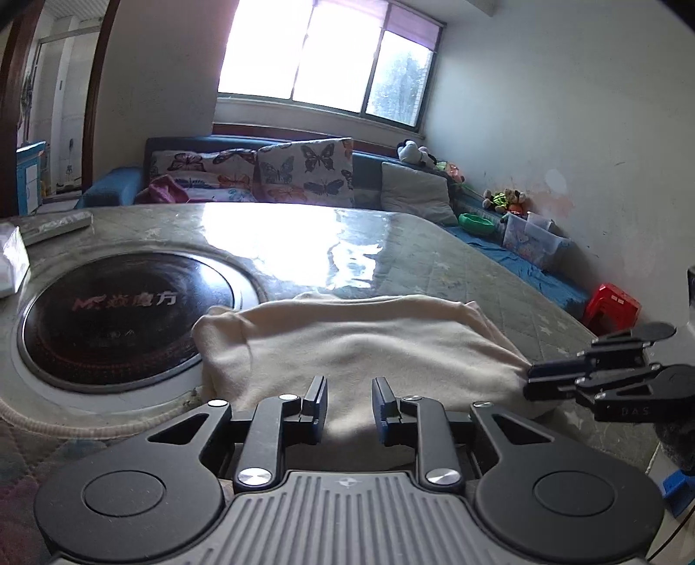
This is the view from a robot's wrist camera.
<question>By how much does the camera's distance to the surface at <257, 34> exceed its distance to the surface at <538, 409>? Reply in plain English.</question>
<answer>The surface at <257, 34> sits 5.3 feet further back.</answer>
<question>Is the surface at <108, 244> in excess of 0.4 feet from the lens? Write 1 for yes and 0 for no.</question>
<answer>1</answer>
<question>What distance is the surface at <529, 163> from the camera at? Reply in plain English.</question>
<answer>Depth: 6.2 feet.</answer>
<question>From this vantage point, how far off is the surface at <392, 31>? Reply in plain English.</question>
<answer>Roughly 7.1 feet.</answer>
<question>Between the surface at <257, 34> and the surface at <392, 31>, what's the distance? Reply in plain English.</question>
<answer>4.0 feet</answer>
